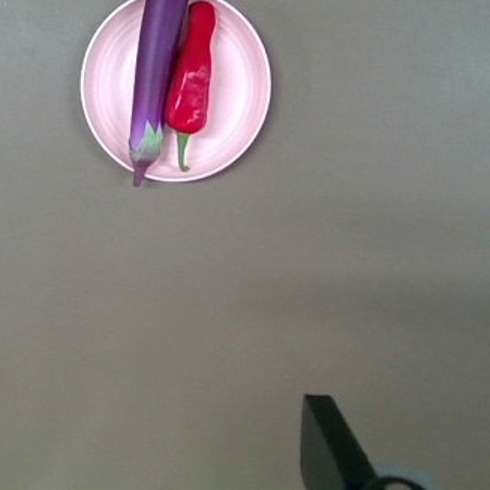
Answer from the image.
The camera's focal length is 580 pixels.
- the red chili pepper at (x=188, y=96) forward separation from the jaw tips along the approach axis: 42.4 cm.
- L/R of the red chili pepper at (x=188, y=96) w.r.t. gripper: Right.
